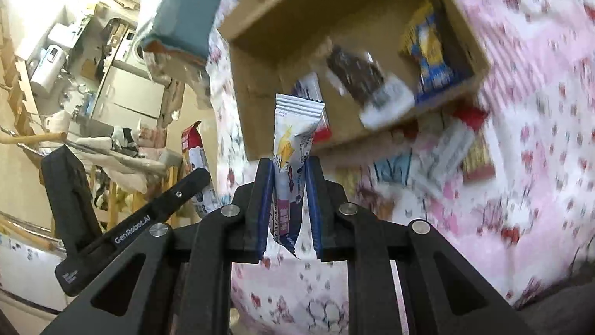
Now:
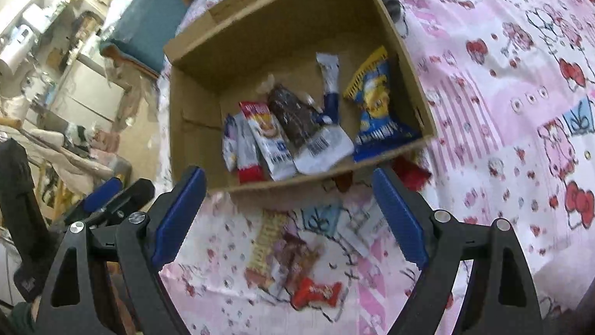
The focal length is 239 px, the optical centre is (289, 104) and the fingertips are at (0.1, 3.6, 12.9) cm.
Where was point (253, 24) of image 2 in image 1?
out of view
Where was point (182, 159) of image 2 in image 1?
[252, 132]
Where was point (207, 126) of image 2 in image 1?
[271, 96]
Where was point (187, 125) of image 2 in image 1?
[252, 99]
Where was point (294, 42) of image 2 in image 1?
[342, 8]
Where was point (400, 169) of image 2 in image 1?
[460, 113]
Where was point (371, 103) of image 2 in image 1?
[427, 52]
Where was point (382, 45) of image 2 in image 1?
out of view
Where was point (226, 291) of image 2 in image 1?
[304, 257]
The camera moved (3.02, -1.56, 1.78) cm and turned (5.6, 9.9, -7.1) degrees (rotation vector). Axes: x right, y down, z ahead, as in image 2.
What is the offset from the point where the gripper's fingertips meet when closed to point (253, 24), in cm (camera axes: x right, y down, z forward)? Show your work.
In image 1: out of view, so can't triangulate
Depth by eye ~ 27.6 cm
Right of the camera ~ -4.3 cm
Down from the camera ~ -9.6 cm
From the fingertips = (right, down, depth) - fingertips = (-4.3, -9.6, 27.6) - (0.1, 3.6, 12.9) = (-4.4, -13.2, 14.7) cm
If I closed now, would that point be between the fingertips? no
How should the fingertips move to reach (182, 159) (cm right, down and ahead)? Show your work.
In image 1: (252, 132)
Lens distortion: too large to triangulate
Depth by eye ~ 28.2 cm
Right of the camera ~ -13.8 cm
Down from the camera ~ 7.2 cm
From the fingertips = (right, down, depth) - fingertips = (-13.8, 7.2, 28.2) - (0.1, 3.6, 12.9) = (-13.9, 3.6, 15.3) cm
If I closed now, would that point be between the fingertips? no
